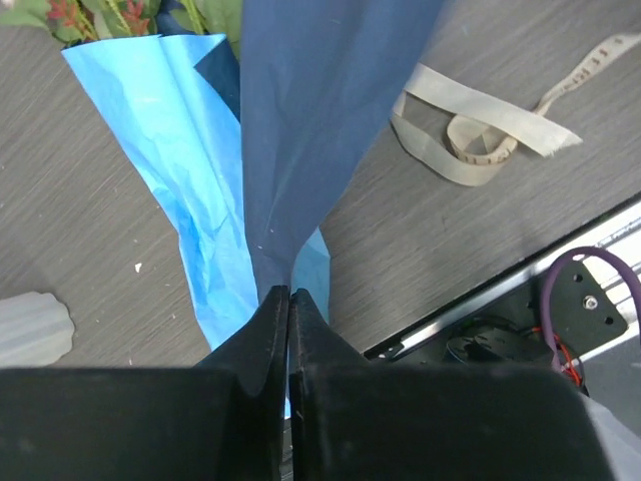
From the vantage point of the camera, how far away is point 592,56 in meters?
0.330

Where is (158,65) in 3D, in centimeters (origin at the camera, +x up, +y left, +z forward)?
(14.0, 13.0, 34.0)

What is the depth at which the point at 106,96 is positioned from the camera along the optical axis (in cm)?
37.7

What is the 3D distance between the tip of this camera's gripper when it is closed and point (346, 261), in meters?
0.245

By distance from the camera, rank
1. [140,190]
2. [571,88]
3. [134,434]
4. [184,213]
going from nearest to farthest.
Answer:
1. [134,434]
2. [571,88]
3. [184,213]
4. [140,190]

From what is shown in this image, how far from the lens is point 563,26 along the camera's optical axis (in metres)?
0.336

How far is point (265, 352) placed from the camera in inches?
3.44

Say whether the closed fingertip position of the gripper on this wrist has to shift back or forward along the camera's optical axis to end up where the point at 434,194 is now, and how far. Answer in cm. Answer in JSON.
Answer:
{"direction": "forward", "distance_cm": 22.1}

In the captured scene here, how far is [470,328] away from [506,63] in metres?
0.211

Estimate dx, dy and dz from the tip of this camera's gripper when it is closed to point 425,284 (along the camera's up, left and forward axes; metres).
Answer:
(-0.018, -0.102, 0.232)

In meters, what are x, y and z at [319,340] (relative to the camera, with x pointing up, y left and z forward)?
(-0.022, 0.000, 0.095)

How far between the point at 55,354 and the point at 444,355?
394 millimetres

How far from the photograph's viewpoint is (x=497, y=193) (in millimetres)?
360

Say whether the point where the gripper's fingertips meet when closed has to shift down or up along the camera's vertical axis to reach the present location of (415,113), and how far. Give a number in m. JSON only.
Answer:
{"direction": "up", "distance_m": 0.125}

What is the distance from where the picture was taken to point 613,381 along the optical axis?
356 mm

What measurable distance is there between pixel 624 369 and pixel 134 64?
462 mm

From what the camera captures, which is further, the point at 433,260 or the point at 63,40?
the point at 63,40

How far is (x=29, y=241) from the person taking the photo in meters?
0.460

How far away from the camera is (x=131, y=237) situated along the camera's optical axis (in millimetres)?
433

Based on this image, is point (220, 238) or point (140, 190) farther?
point (140, 190)

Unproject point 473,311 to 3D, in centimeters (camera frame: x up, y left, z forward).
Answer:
(-6.0, -12.9, 37.3)

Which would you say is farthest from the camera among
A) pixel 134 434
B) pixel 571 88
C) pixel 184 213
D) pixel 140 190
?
pixel 140 190

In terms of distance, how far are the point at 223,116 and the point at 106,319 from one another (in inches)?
10.76

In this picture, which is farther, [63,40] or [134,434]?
[63,40]

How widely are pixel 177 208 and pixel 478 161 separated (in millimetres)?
261

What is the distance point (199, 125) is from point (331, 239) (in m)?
0.150

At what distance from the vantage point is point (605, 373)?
356 mm
